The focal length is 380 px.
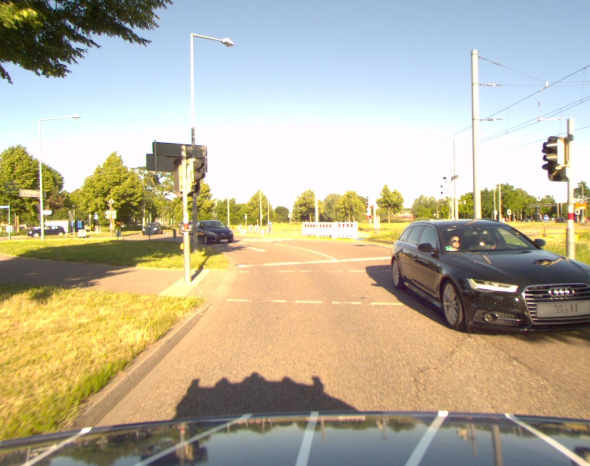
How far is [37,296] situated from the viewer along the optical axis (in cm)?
875

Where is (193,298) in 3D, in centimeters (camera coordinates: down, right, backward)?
(142, -215, -840)

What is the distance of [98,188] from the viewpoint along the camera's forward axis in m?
56.4

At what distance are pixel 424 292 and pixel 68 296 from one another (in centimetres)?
774

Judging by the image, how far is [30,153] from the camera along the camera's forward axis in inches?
2091

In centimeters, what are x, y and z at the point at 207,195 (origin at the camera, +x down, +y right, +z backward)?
(-756, -1723, -7691)

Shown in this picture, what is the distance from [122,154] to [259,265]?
53913 millimetres

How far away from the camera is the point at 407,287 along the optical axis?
7.42 metres

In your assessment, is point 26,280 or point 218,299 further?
point 26,280

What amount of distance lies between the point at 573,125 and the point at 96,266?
50.7 ft

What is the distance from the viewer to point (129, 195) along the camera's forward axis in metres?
58.2

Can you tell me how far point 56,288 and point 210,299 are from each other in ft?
15.1

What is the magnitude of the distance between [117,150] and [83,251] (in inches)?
1710

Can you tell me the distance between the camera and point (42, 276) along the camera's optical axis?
41.2 ft

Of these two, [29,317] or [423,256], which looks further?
[29,317]

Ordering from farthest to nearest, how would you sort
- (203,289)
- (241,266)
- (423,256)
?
1. (241,266)
2. (203,289)
3. (423,256)

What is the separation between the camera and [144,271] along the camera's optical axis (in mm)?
13112

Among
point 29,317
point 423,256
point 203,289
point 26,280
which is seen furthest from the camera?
point 26,280

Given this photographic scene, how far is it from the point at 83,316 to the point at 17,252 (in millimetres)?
17245

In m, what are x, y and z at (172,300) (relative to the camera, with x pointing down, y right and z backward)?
(1.33, -2.40, -7.74)

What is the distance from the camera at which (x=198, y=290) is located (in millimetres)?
9441

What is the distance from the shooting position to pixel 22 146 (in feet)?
178
